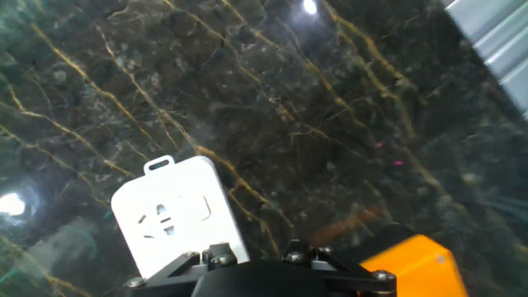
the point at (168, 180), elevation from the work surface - 0.028 metres
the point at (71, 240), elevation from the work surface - 0.000 metres
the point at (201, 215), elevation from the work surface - 0.028 metres
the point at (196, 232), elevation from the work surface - 0.028 metres
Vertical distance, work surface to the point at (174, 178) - 0.028 metres
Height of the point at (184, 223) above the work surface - 0.028 metres
